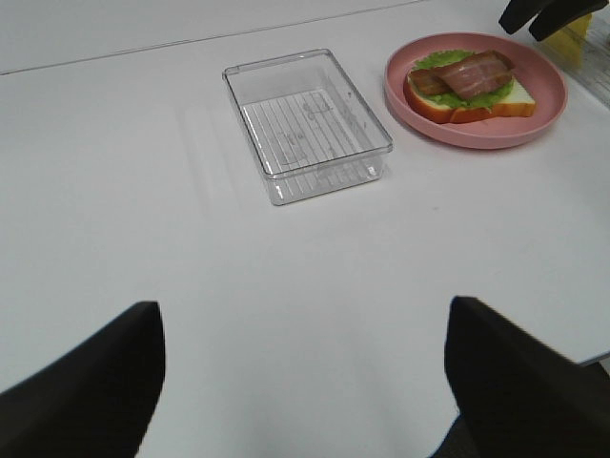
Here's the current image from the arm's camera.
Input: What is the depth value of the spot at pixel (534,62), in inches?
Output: 23.2 in
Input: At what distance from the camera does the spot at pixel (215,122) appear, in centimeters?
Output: 56.4 cm
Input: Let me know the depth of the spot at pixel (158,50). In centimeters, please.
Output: 67.0 cm
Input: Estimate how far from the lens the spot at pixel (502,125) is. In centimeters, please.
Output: 54.6 cm
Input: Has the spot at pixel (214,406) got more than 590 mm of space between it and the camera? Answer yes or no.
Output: no
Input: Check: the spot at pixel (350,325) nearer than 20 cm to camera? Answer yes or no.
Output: no
